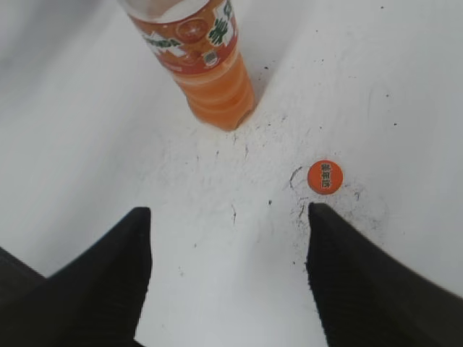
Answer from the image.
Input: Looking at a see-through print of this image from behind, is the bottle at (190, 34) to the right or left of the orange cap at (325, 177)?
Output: Right.
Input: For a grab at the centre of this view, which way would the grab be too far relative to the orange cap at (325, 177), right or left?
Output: Left.
